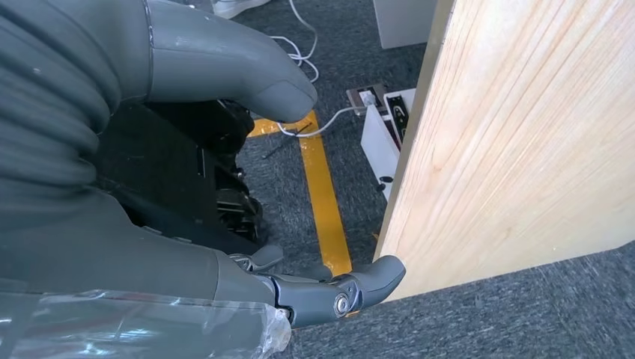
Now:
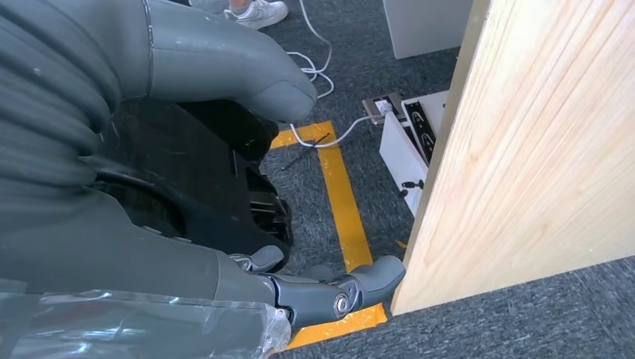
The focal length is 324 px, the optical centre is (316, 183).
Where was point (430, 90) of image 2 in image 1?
[414, 82]
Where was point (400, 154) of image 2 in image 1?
[380, 148]
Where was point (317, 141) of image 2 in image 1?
[299, 130]
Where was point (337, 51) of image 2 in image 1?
[323, 37]
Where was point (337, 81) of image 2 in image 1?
[322, 69]
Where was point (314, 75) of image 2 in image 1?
[299, 61]
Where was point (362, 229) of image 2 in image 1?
[340, 221]
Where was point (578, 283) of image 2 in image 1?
[541, 278]
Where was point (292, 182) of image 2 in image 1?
[272, 171]
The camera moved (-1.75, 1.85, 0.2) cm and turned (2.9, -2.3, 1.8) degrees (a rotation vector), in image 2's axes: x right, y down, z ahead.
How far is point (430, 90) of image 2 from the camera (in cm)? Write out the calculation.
In image 1: (414, 82)
Lens distortion: small
With the camera's turn undone = (414, 82) rotated by (-2.9, 2.3, -1.8) degrees = (424, 95)
Disparity in x = 424 - 430 = -6 px, too small to triangulate
Depth by eye ~ 102.0 cm
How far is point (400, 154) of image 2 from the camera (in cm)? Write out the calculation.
In image 1: (380, 148)
Lens distortion: small
With the camera's turn undone = (380, 148) rotated by (-2.9, 2.3, -1.8) degrees = (392, 162)
Disparity in x = 392 - 400 = -8 px, too small to triangulate
Depth by eye ~ 75.7 cm
